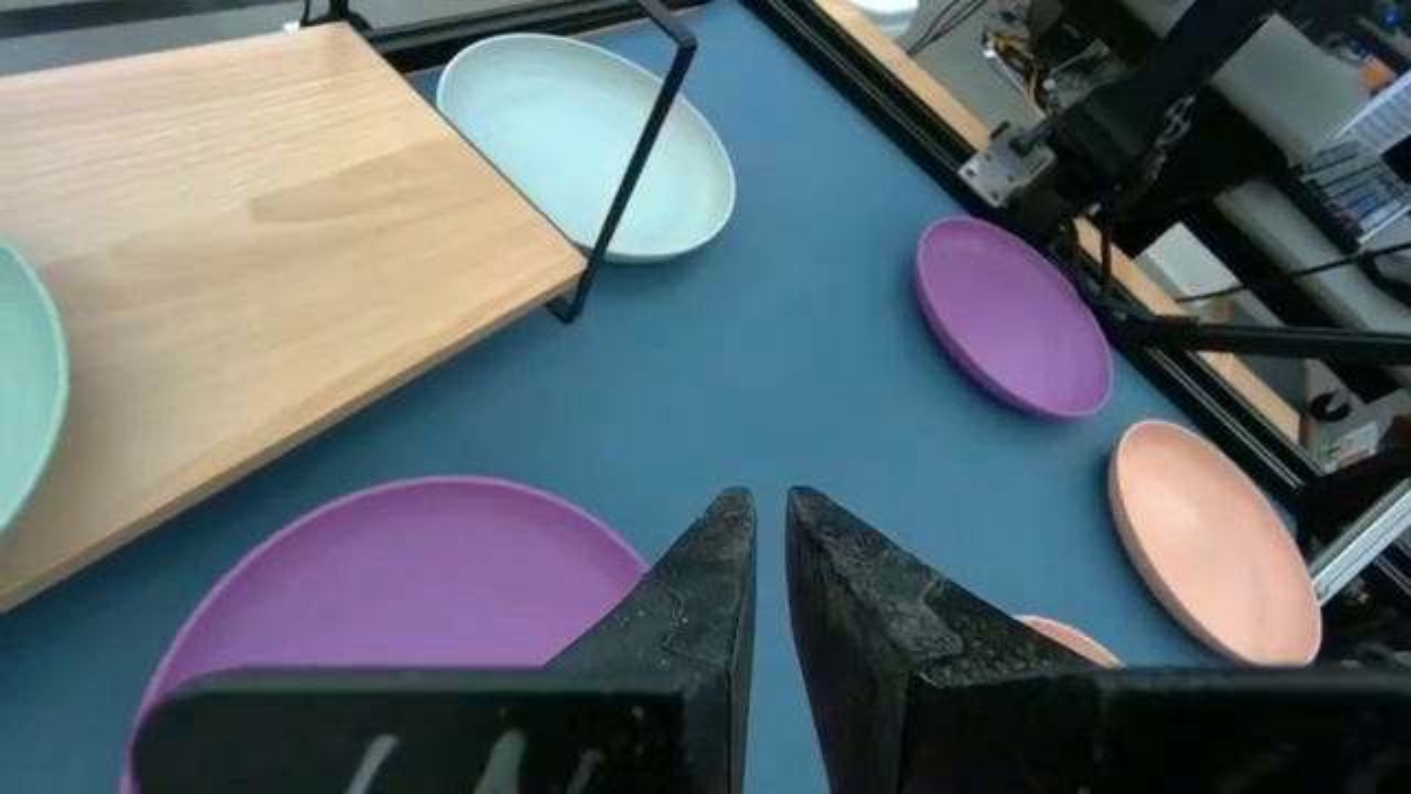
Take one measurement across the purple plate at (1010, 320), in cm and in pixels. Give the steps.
Real size ≈ 19.3 cm
Opposite edges: (924, 233), (1098, 407)
Size in pixels = √((1098 − 924)² + (407 − 233)²) = 246 px
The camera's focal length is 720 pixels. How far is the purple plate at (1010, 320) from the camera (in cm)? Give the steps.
Distance from the camera = focal length × real size / size in pixels = 720 × 19.3 / 246 = 56.5 cm
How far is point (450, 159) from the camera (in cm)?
36.5
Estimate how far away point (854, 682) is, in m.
0.073
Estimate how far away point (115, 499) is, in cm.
22.8
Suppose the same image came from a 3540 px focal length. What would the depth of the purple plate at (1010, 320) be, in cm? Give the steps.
Distance from the camera = focal length × real size / size in pixels = 3540 × 19.3 / 246 = 277.7 cm
